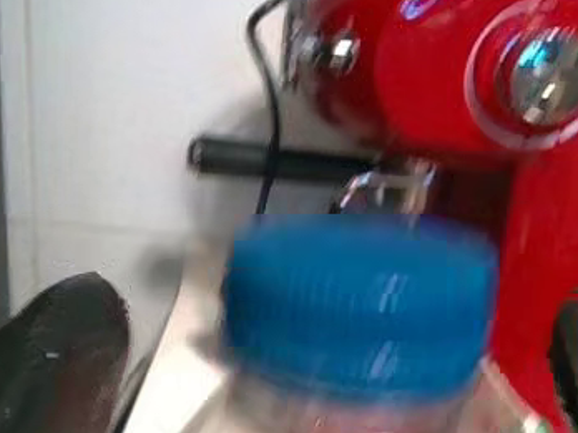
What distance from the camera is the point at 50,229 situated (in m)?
0.578

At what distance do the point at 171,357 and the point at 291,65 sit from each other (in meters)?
0.229

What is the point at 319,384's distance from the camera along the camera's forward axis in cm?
7.9

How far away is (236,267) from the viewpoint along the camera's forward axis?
8.4cm

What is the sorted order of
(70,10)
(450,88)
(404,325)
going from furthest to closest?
(70,10) > (450,88) > (404,325)

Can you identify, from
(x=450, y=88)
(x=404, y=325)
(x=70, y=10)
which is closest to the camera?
(x=404, y=325)

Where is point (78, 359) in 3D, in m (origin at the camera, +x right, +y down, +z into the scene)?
(-0.024, 0.016, 0.077)

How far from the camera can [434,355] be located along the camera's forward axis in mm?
79

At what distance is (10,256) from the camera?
577 mm

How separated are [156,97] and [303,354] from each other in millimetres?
492

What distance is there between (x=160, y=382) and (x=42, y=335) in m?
0.415

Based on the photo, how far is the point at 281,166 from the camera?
0.480 meters

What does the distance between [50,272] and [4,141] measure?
128 millimetres

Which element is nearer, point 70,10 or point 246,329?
point 246,329

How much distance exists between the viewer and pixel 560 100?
344 mm

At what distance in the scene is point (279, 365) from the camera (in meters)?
0.082

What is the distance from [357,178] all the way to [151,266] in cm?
23.3

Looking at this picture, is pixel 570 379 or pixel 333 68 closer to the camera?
pixel 570 379

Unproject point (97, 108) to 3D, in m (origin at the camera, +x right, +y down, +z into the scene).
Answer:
(-0.154, -0.087, 0.549)

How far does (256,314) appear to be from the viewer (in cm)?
8.2

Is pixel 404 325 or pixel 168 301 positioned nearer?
pixel 404 325

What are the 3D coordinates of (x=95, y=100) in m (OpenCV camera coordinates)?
(-0.155, -0.093, 0.547)

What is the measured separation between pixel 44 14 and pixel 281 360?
20.17 inches
